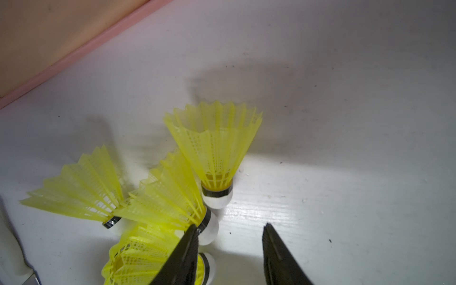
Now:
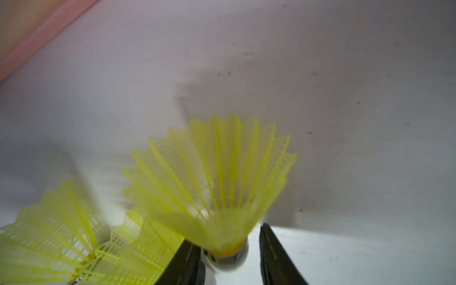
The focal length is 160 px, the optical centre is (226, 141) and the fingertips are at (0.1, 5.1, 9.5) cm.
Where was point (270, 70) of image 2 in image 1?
[258, 65]
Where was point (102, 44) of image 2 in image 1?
[144, 44]
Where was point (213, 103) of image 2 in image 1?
[218, 87]
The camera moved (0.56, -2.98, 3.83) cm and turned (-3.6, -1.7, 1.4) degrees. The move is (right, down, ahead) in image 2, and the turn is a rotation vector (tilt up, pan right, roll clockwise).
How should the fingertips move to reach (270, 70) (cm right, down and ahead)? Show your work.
In image 1: (258, 65)
Lens distortion: small, but non-square pixels can throw off triangulation
Depth by eye ≈ 7.9 cm
Right of the camera ≈ 2.2 cm
Down from the camera ≈ -3.3 cm
From the fingertips = (right, down, depth) - fingertips = (2.2, -3.3, 7.9) - (0.1, 5.1, 9.5) = (2.1, -8.4, -1.6) cm
Between the fingers? no
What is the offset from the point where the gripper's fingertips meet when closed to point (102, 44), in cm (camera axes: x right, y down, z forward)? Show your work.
In image 1: (144, 44)
Lens distortion: small
Without the rotation = (144, 44) rotated by (3.6, 1.7, -1.4) degrees = (144, 33)
Shift in x = 144 - 102 = 42 px
Pixels from centre = 144 - 226 = -82 px
Depth = (focal length · move right - pixels from centre · move ahead) / shift = (160 · 0.56 - (-82) · 3.83) / 42 = (89.6 - (-314.06)) / 42 = 403.66 / 42 = 9.6 cm
Right of the camera ≈ -7.5 cm
Down from the camera ≈ -5.5 cm
From the fingertips = (right, down, depth) - fingertips = (-7.5, -5.5, 9.6) - (0.1, 5.1, 9.5) = (-7.6, -10.6, 0.1) cm
Between the fingers? no
